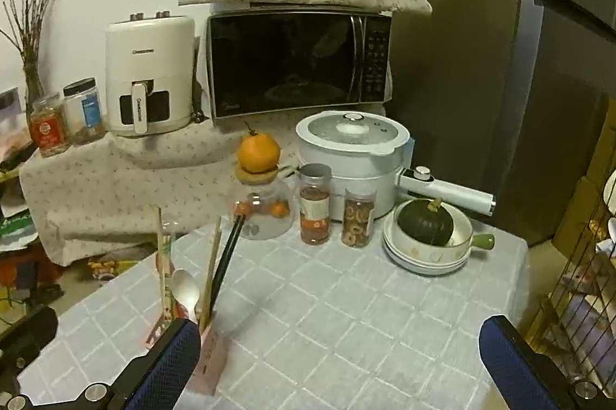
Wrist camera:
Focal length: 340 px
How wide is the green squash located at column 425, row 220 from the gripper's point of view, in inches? Probably around 4.0 in.
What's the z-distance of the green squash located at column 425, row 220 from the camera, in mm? Depth: 561 mm.
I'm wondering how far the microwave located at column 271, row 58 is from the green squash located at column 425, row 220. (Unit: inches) My estimate is 19.2 in.
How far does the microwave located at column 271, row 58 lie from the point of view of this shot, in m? It's roughly 0.677 m from the lens.
